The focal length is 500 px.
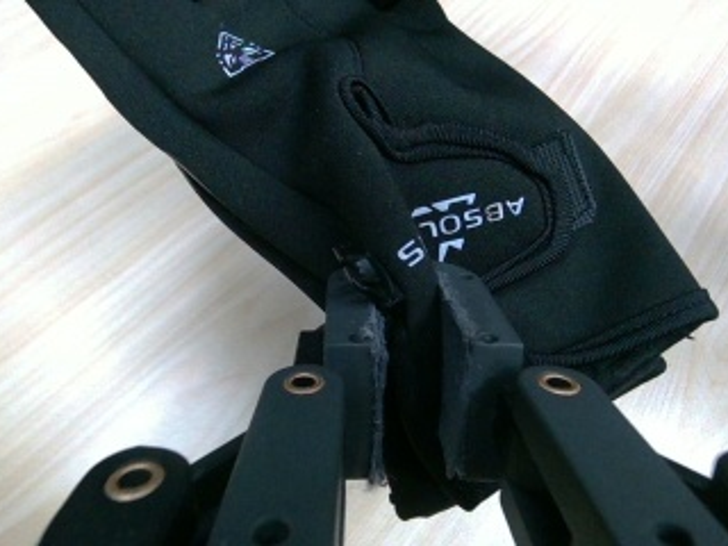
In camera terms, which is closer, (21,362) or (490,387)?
(490,387)

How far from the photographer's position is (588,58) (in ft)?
1.10

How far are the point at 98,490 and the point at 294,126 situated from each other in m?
0.07

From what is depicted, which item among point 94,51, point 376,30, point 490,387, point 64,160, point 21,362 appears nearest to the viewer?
point 490,387

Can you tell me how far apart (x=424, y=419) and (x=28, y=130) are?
0.29 meters

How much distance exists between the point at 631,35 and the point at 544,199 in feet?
1.04

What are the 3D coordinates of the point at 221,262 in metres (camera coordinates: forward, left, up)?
(0.242, 0.070, 0.005)

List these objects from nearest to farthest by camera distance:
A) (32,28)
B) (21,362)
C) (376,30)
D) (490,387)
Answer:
(490,387) < (376,30) < (21,362) < (32,28)

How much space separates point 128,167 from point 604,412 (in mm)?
269

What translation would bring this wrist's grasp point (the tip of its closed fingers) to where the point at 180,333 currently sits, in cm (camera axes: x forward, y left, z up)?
(10.9, 9.1, -2.0)

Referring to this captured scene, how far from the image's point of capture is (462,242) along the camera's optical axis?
0.358 ft

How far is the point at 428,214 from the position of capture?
4.26 inches

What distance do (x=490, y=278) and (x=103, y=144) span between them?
0.822ft

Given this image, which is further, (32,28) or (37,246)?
(32,28)

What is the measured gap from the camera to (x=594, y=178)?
11.8 centimetres

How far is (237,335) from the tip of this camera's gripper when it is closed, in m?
0.13

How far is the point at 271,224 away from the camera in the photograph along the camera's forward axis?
9.9 centimetres

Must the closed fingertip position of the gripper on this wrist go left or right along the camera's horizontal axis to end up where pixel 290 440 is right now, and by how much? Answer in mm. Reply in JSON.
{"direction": "left", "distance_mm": 17}

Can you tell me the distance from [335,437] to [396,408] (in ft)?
0.12

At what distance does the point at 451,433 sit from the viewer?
3.29 inches

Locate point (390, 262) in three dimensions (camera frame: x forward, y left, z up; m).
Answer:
(0.091, -0.005, 0.002)

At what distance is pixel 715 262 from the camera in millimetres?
260

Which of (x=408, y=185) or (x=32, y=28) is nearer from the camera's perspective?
(x=408, y=185)

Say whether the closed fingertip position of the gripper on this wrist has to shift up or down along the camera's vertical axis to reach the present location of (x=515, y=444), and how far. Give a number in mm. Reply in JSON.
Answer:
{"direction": "down", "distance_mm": 18}

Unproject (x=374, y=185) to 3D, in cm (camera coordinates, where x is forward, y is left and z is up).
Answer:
(9.2, -0.2, 1.6)

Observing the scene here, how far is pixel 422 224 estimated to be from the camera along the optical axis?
108 millimetres

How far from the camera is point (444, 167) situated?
110 millimetres
